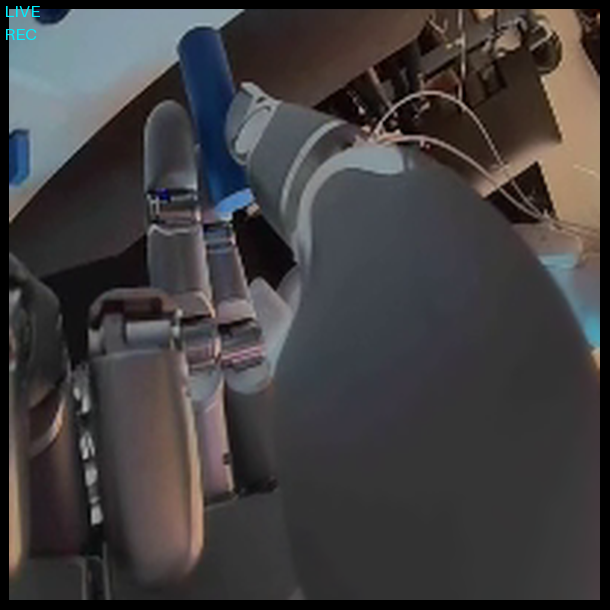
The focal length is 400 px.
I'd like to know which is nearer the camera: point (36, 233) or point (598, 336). Point (36, 233)
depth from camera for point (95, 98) 7 in
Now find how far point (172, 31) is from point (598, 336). 20 in
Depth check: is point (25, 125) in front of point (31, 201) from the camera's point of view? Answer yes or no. Yes
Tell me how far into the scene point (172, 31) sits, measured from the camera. 7 in
